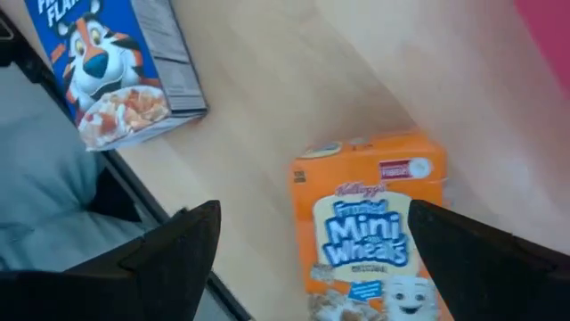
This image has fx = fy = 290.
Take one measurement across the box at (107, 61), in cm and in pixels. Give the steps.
Real span ~ 8.5 cm
Edges: (57, 80), (181, 34)
Span in the image = sqrt((181 - 57)**2 + (80 - 34)**2) = 132 px
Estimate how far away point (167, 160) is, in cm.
20.9
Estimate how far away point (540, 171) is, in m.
0.137
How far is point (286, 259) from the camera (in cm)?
19.3
